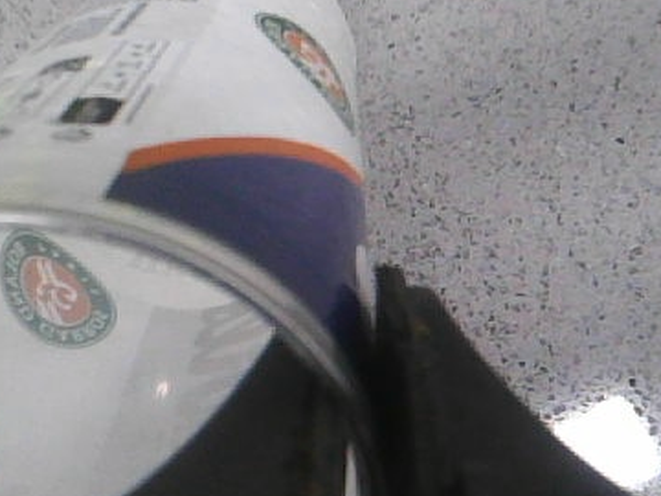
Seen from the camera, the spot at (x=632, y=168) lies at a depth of 0.301 meters.
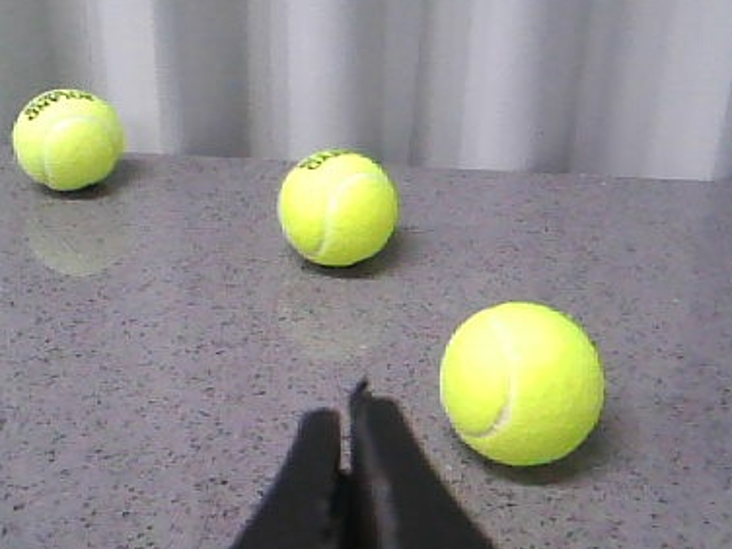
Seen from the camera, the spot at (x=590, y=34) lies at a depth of 0.667 meters.
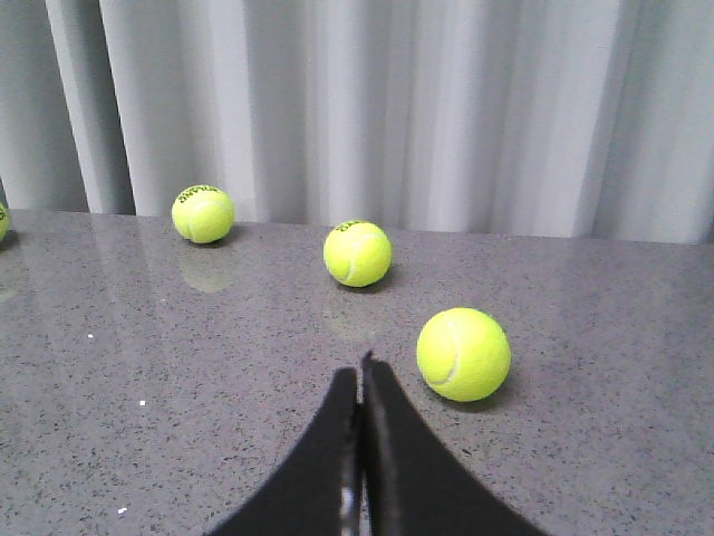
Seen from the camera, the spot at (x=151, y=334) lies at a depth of 0.476 meters.
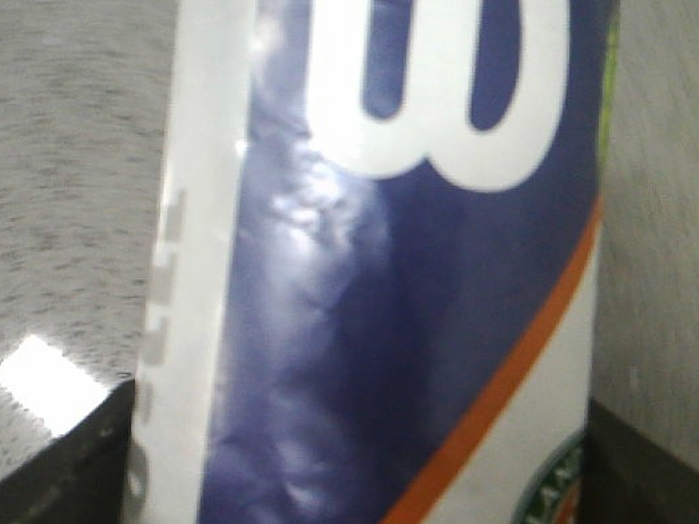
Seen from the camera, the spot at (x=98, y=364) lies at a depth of 0.261 meters.
